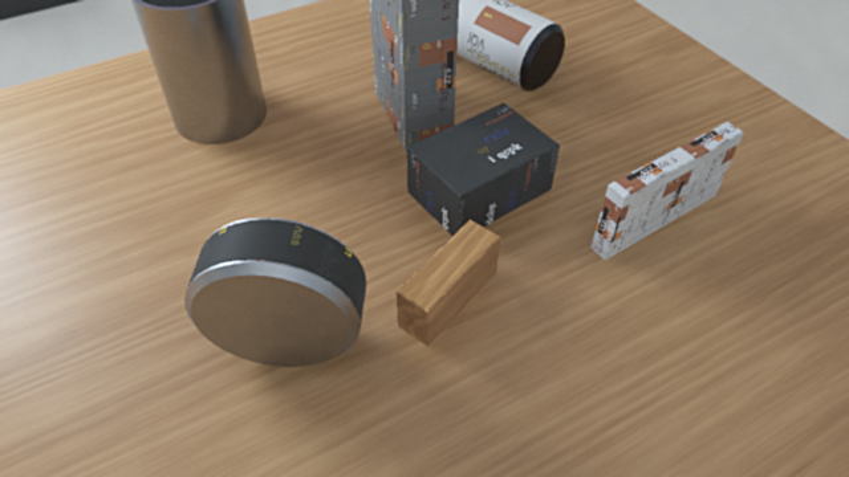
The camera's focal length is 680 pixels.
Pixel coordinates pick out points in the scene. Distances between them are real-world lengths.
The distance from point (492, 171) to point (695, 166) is 4.7 inches.
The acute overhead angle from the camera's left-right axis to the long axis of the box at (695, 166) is 34 deg.
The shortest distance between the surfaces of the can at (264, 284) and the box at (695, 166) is 5.7 inches.
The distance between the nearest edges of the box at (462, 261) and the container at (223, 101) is 7.5 inches.
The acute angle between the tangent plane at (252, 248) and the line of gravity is 84 deg.
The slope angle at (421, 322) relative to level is 90 deg.
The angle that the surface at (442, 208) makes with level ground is 90 deg.
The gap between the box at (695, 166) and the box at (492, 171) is 2.0 inches.
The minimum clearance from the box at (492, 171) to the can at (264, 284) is 3.1 inches.
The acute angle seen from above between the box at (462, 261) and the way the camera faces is 38 deg.
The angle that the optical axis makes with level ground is 48 deg.
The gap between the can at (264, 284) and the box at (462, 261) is 0.6 inches.
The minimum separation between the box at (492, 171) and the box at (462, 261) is 0.5 inches.
